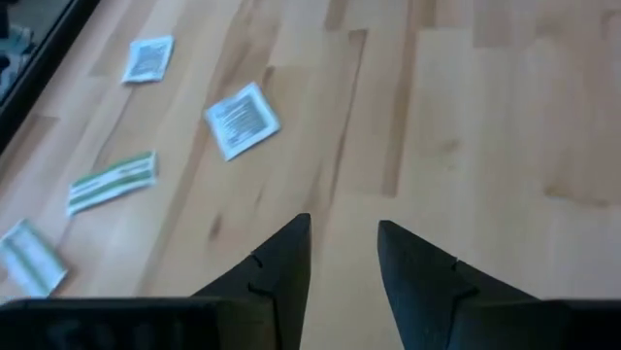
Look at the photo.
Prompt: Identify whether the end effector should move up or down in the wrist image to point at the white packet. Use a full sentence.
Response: In my own camera frame, to point at the white packet I have to go up.

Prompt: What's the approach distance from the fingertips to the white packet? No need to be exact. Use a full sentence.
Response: The approach depth from the fingertips to the white packet is about 0.17 metres.

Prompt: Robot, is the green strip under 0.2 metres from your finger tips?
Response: No

